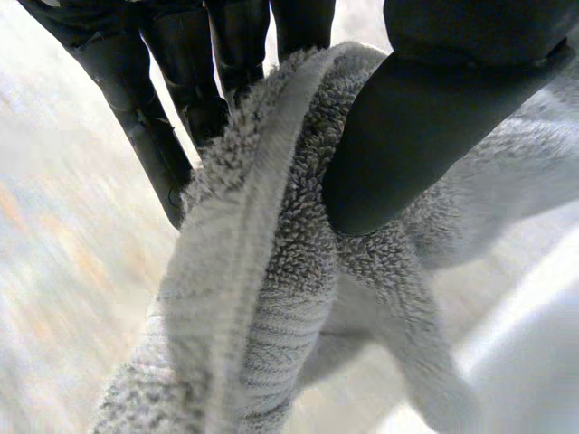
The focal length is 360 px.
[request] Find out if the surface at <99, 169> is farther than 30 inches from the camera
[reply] nope
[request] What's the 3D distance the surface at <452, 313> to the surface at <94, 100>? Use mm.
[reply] 666 millimeters
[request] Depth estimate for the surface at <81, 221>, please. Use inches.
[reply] 20.1 inches
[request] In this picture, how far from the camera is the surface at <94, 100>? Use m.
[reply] 0.557 meters
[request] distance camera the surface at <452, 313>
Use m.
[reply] 0.571 meters
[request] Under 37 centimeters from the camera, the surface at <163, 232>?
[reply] nope
